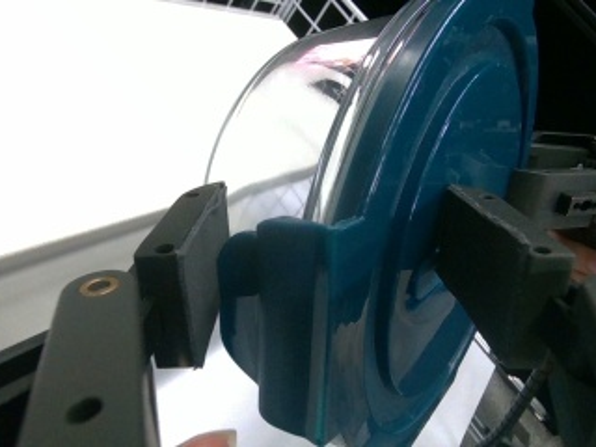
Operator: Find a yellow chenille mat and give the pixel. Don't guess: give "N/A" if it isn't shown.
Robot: N/A
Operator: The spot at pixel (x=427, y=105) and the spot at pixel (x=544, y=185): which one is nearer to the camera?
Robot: spot at pixel (x=427, y=105)
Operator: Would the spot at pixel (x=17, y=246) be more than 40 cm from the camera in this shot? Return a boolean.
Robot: false
